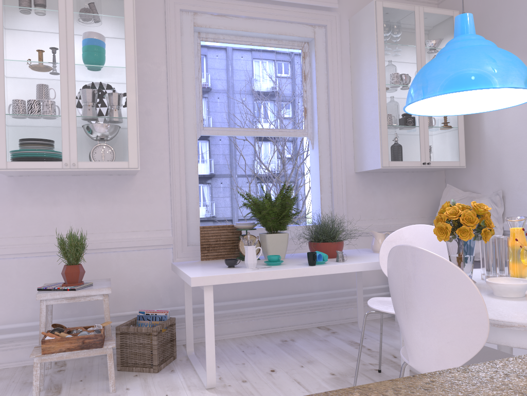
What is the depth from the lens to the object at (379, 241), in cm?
325.9
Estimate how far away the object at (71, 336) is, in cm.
249.5
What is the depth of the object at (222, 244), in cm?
317.2
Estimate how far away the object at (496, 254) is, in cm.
192.7
